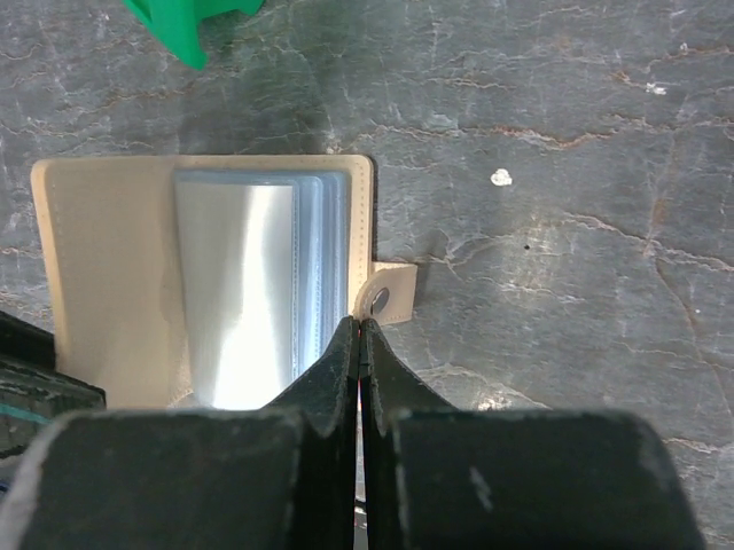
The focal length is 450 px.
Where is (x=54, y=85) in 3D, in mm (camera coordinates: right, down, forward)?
(-137, -85, 197)

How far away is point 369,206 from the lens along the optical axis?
173mm

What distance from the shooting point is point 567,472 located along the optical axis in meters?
0.032

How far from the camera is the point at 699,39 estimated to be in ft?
0.464

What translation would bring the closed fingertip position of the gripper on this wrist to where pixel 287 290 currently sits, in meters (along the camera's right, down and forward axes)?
(-0.027, -0.012, 0.021)

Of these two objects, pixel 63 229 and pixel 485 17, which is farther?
pixel 485 17

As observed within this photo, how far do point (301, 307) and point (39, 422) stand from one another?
0.290 feet

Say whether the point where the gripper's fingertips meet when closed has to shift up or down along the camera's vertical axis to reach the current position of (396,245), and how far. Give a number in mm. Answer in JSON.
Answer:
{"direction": "up", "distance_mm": 30}

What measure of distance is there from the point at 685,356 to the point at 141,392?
0.196 meters

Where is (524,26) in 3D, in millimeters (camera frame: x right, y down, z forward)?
(54, -85, 151)

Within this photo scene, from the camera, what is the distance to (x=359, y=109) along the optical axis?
16.9 cm

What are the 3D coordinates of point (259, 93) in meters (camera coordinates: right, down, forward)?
(-0.042, -0.072, 0.177)

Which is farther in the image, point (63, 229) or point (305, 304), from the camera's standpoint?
point (305, 304)

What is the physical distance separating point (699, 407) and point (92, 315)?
208mm

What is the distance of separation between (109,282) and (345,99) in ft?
0.342

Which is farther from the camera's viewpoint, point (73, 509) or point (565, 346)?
point (565, 346)

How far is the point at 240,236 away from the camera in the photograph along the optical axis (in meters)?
0.170

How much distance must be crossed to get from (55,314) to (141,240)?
40 millimetres

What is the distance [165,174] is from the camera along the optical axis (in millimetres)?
166

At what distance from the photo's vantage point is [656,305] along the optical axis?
0.522 feet

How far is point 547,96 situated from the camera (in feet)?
0.505

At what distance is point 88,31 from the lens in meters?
0.188

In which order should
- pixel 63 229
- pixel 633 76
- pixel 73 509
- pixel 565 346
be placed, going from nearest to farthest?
pixel 73 509 → pixel 63 229 → pixel 633 76 → pixel 565 346

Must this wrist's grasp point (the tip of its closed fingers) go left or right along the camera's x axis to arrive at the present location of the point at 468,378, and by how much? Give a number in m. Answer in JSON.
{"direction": "right", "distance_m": 0.044}

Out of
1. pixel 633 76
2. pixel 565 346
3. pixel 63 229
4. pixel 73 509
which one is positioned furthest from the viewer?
pixel 565 346

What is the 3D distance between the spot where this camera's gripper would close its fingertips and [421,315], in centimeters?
3.9

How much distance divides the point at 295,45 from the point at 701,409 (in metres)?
0.203
